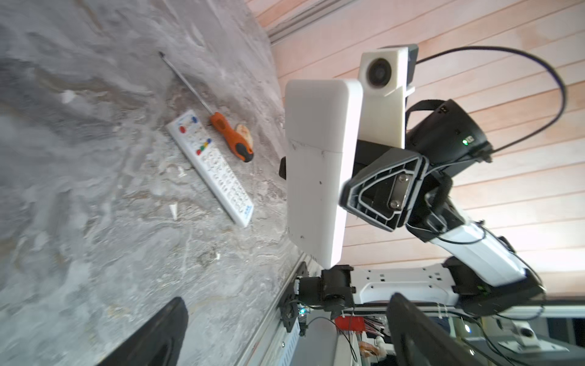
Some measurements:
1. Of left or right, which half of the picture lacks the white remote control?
Right
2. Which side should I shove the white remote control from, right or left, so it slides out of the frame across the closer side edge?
Right
